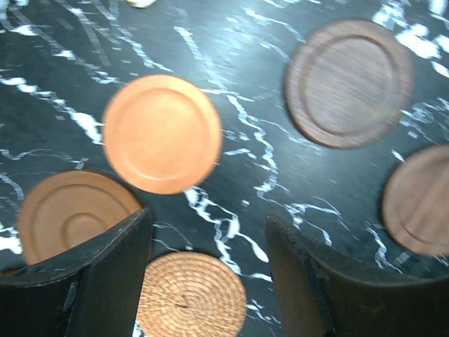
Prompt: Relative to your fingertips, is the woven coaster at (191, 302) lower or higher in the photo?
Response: lower

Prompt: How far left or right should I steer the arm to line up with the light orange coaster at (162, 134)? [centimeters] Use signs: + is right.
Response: -3.5

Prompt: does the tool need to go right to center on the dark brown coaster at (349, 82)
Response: yep

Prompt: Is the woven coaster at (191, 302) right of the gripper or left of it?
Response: left

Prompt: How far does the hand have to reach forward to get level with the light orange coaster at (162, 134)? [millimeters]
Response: 88

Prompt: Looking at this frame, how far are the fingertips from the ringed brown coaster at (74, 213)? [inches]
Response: 5.4

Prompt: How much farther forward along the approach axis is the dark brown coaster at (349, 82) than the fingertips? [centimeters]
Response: 10.9

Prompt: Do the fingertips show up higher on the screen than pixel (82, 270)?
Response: yep

